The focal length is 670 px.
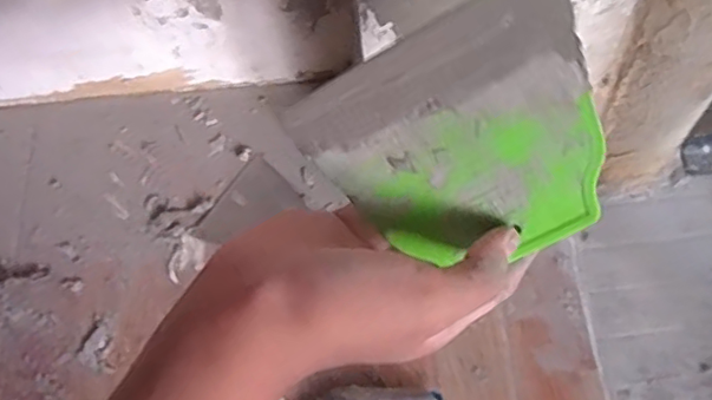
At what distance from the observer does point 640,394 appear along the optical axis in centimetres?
52.6

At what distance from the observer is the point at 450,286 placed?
0.252 metres

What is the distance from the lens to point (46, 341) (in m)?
0.567

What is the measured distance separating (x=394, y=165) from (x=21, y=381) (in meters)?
0.414

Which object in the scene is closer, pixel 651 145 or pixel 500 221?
pixel 500 221

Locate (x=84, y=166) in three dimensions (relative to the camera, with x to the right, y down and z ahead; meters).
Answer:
(-0.237, -0.032, 0.625)

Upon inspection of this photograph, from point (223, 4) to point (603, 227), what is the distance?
15.02 inches

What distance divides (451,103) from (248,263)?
0.101 metres

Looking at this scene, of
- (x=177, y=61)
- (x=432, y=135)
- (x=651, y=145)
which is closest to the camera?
(x=432, y=135)

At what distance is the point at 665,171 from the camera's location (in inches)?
23.55

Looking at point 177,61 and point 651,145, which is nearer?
point 651,145

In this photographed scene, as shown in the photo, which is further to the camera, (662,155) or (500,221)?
(662,155)

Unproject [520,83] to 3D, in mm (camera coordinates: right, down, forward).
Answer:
(66, -47, 258)

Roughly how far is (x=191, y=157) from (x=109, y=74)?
0.103 m

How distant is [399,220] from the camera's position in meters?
0.294

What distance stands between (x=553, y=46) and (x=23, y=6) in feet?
1.438

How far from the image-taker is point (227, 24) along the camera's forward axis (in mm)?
564

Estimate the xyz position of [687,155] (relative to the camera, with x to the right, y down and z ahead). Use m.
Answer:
(0.319, -0.043, 0.602)

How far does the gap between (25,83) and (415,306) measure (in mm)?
516

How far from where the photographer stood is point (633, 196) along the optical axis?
0.593 m

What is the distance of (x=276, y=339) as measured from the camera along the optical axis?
249mm

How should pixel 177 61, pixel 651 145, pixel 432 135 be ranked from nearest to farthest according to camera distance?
pixel 432 135 < pixel 651 145 < pixel 177 61

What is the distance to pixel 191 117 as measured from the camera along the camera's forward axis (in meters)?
0.638
